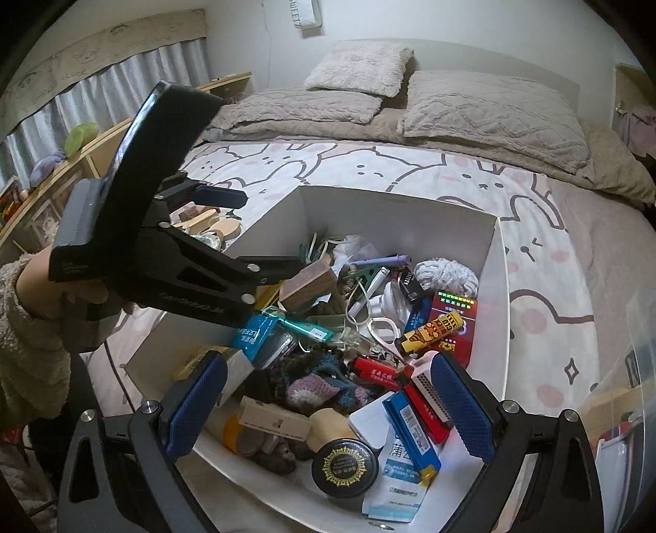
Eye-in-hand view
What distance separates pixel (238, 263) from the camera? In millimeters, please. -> 139 mm
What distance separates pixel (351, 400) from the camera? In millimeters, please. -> 200 mm
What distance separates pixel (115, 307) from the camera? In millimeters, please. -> 106 mm
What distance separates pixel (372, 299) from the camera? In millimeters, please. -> 287 mm
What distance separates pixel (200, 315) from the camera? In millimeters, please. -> 114 mm
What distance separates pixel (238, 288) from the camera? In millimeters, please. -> 126 mm
